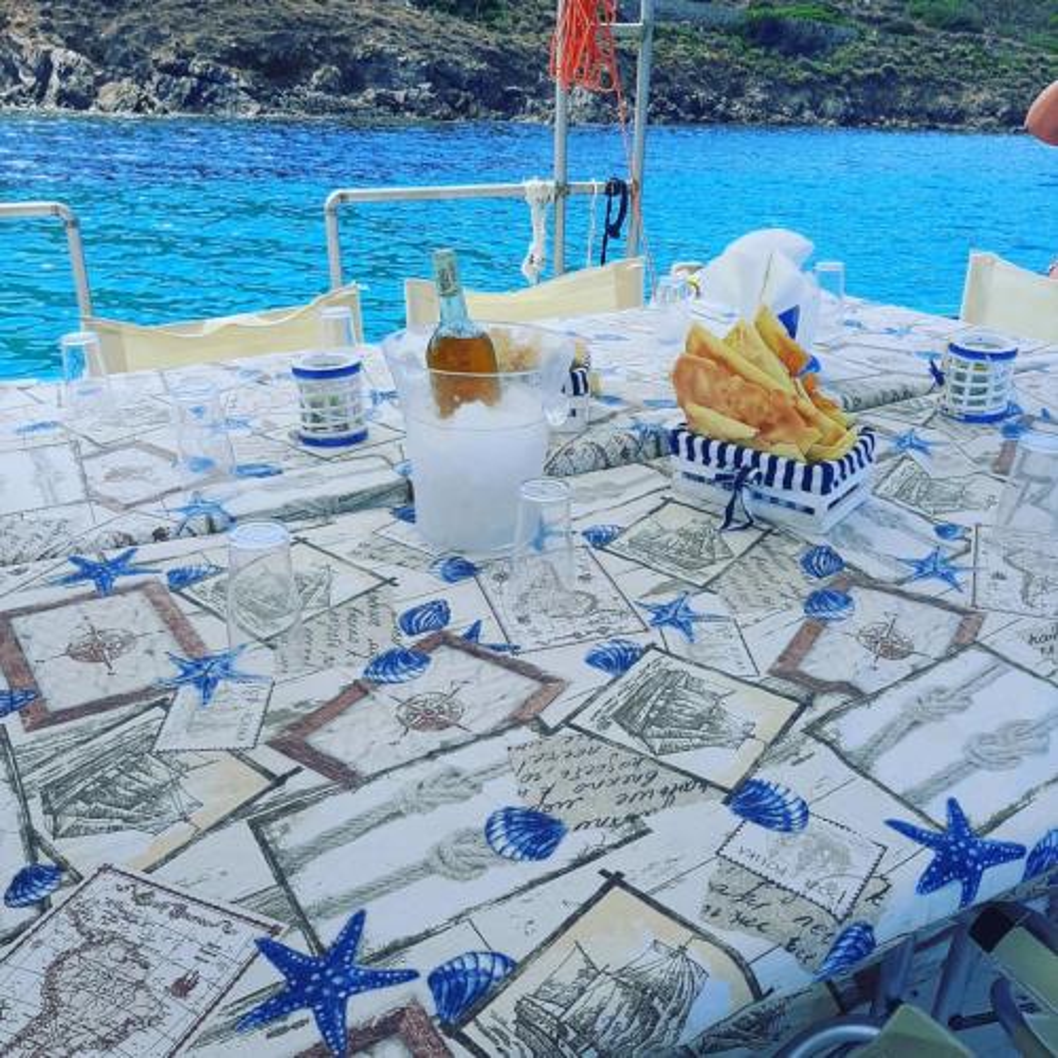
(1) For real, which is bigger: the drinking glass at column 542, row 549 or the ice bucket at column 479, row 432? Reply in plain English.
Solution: That's the ice bucket.
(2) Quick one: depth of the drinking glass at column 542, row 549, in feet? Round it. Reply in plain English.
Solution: Roughly 5 feet from the viewpoint.
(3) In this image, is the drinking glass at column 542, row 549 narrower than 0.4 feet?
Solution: yes
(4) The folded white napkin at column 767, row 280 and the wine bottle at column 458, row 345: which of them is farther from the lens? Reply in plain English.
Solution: The folded white napkin is deeper.
